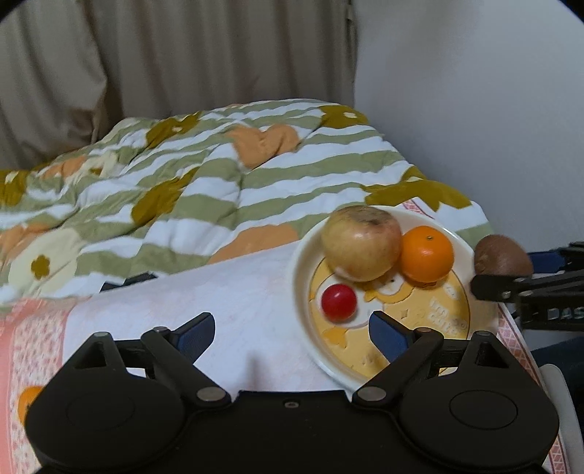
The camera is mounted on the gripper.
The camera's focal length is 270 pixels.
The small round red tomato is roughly 2.9 cm across.
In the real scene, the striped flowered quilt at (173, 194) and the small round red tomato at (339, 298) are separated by 53.3 cm, point to point.
